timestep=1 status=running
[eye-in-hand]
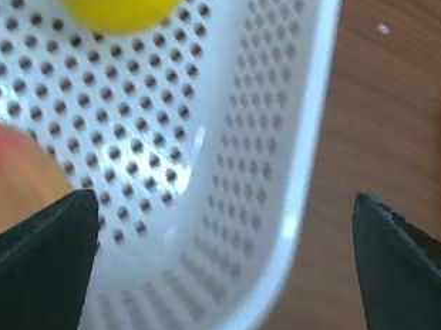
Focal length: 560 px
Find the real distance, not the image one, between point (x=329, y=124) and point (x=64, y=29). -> approx. 16.3 cm
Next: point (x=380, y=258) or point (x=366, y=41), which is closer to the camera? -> point (x=380, y=258)
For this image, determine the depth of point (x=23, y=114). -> approx. 28.2 cm
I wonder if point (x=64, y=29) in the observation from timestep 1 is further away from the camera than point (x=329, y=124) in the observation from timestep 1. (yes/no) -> no
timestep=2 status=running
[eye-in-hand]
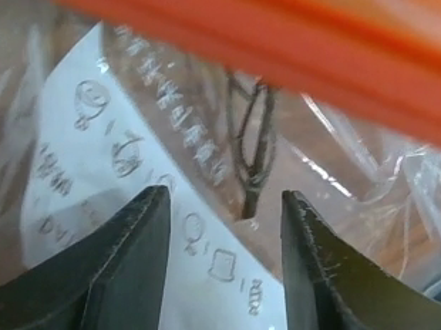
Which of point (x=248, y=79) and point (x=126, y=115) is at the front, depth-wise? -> point (x=126, y=115)
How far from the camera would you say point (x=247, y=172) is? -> approx. 20.9 cm
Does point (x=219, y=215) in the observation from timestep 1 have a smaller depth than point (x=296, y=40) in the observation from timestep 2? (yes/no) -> no
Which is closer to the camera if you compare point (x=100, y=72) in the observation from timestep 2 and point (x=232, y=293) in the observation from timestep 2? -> point (x=100, y=72) in the observation from timestep 2
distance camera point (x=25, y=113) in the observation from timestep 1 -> approx. 28.2 cm
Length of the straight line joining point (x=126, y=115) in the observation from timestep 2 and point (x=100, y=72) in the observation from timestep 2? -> approx. 1.5 cm
